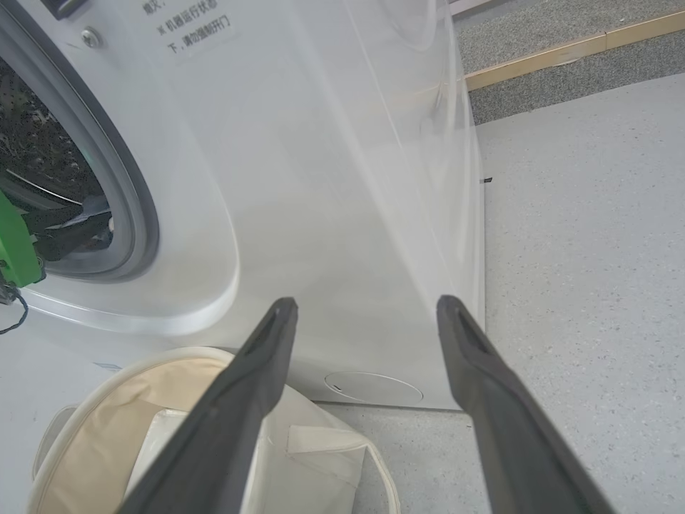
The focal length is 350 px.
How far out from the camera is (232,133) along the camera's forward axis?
15.9 cm

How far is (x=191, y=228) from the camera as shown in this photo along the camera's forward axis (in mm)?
262

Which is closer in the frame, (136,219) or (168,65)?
(168,65)

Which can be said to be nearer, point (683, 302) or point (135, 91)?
point (135, 91)

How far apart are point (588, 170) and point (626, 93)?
0.794 ft

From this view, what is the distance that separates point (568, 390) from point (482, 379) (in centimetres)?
41.6

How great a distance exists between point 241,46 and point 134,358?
20.06 inches

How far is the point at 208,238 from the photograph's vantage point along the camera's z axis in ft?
0.871

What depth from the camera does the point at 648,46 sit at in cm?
60.5

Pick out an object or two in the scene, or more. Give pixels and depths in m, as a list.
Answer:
- tan strip [626,32]: 0.599 m

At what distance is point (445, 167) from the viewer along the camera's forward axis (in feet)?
1.036

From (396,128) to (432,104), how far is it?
0.118 metres

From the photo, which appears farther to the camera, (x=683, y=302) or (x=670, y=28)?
(x=670, y=28)

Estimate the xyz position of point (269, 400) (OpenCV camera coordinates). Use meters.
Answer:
(-0.017, 0.034, 0.084)

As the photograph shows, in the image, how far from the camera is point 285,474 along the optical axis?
0.909ft

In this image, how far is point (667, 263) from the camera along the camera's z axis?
433 millimetres

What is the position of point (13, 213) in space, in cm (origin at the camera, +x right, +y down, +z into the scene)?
(-24.9, -3.3, 27.3)

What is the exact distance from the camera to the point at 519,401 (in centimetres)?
6.6
